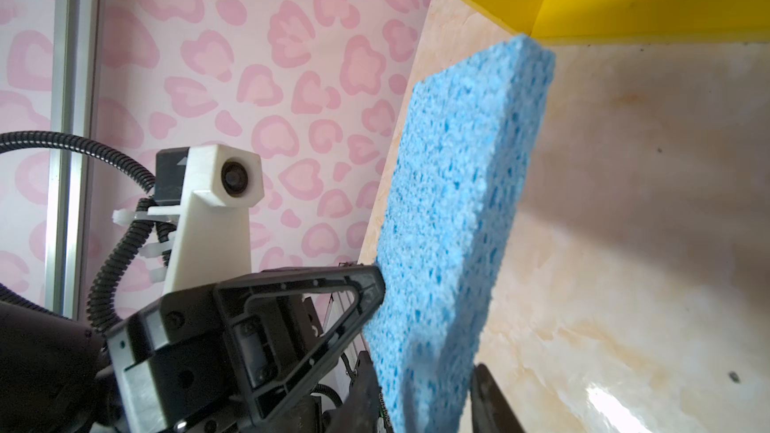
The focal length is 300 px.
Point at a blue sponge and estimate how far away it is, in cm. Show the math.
Pixel: (476, 110)
Endpoints: (391, 423), (493, 46)
Size in pixels = √((493 - 391)² + (423 - 46)²) = 391 px
Real size ≈ 11.7 cm
Distance from the camera = focal length × real size / size in pixels = 300 × 11.7 / 391 = 9.0 cm
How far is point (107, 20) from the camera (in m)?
0.376
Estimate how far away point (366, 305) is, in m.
0.140
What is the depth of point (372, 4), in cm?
49.0
